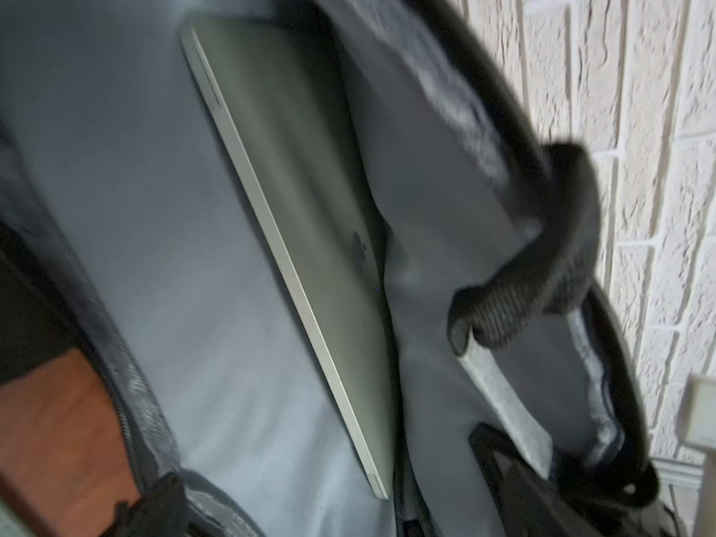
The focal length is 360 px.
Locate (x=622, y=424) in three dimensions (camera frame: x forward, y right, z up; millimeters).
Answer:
(161, 118, -65)

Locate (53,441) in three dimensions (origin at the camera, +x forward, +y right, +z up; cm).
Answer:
(14.6, -12.9, -6.8)

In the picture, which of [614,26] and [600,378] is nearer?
[600,378]

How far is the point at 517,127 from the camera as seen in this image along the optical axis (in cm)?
9.4

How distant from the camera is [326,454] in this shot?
22.7 cm

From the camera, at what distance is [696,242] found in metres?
0.482

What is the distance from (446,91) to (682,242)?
0.572m

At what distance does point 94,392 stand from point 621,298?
67.2 cm

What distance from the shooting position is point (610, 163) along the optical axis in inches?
17.81

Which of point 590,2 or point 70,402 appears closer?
point 70,402

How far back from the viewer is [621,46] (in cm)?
37.9

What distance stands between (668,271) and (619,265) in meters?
0.060

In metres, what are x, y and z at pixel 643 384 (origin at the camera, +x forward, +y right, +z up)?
(0.669, 0.529, -0.202)

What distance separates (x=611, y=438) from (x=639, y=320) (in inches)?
21.01

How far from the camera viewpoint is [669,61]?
1.236 feet

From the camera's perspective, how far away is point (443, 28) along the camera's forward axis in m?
0.084

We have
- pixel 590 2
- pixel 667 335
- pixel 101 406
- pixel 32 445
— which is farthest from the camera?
pixel 667 335

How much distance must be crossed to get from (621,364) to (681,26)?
0.396 meters

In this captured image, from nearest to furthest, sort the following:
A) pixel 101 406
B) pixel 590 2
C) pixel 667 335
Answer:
pixel 101 406
pixel 590 2
pixel 667 335

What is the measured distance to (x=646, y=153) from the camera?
1.427 ft

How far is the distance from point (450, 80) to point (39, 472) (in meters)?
0.203

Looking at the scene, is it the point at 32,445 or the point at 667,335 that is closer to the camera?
the point at 32,445

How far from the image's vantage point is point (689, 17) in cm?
35.2
